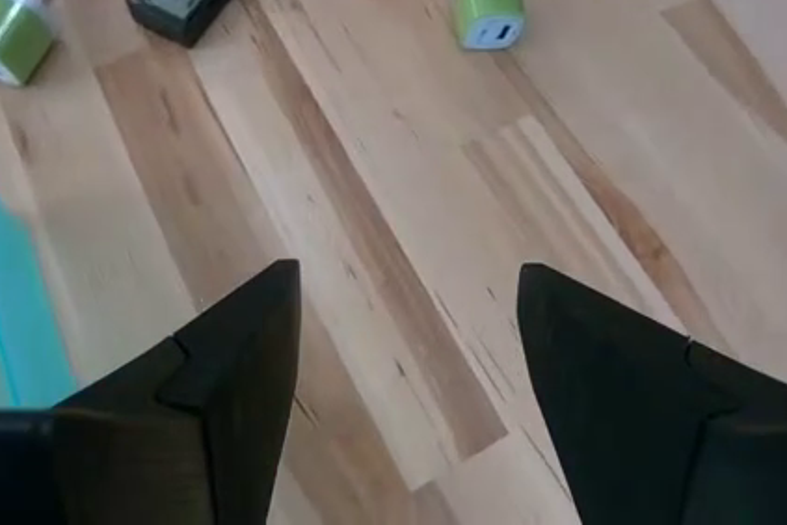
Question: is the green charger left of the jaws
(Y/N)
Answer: N.

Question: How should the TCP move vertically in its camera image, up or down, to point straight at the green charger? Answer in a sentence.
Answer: It has to go up to point at the green charger.

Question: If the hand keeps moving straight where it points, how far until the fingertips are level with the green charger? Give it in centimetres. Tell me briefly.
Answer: 19.3 centimeters in the pointing direction.

